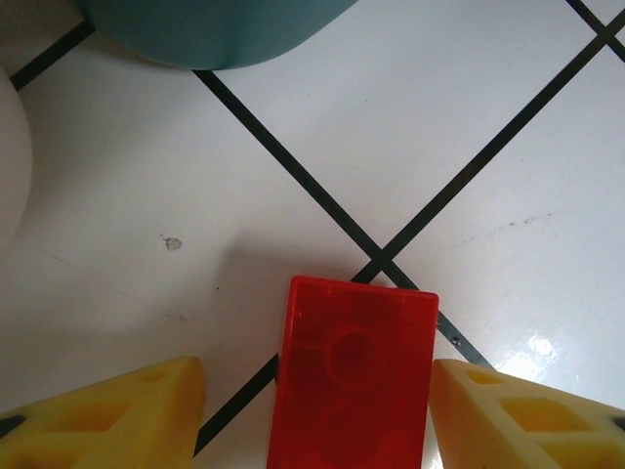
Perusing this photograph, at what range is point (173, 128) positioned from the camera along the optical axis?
0.10 m

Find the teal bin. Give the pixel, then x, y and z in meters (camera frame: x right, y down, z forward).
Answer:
(215, 24), at (-0.018, -0.041, 0.073)

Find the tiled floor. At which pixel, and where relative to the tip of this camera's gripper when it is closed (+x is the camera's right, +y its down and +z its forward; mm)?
(469,148), offset (44, -60, 17)

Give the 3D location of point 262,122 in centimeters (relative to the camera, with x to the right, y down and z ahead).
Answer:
(-1.3, -3.1, 10.5)

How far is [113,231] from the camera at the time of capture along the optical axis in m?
0.10

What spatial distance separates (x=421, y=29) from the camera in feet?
0.37

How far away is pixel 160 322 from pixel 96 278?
0.02 metres

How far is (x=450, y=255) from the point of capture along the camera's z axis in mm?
108

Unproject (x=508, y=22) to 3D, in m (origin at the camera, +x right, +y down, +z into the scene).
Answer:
(0.059, -0.064, 0.115)

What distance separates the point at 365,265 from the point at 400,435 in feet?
0.14

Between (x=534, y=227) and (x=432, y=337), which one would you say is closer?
(x=432, y=337)

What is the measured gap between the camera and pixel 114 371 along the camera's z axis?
0.10 m

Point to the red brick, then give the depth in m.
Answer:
(352, 386), 0.079 m

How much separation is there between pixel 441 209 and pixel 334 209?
3.1 centimetres

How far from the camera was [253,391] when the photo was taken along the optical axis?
100 millimetres

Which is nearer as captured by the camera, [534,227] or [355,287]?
[355,287]

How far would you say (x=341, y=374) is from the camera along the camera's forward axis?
7.9 cm

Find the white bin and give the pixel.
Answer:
(8,156)

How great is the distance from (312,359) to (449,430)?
0.03 meters

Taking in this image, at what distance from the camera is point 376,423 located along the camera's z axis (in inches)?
3.13

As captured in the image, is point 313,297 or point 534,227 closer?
point 313,297
